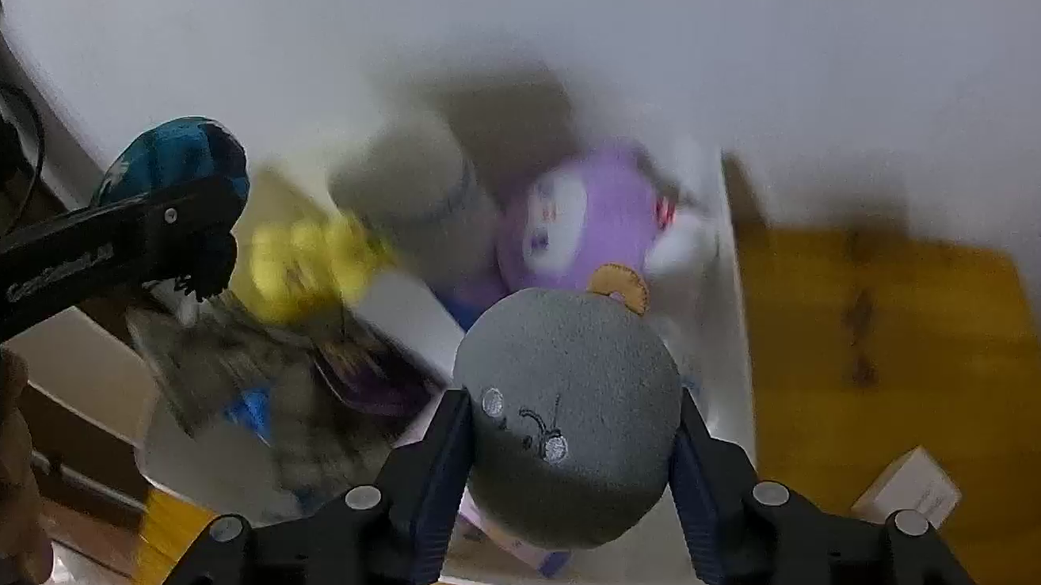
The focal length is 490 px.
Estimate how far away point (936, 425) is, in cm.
21.7
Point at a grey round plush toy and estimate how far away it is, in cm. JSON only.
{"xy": [572, 386], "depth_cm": 9.8}
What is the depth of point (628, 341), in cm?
10.4
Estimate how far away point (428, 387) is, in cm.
23.4
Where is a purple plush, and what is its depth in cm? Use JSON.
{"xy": [594, 211], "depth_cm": 22.6}
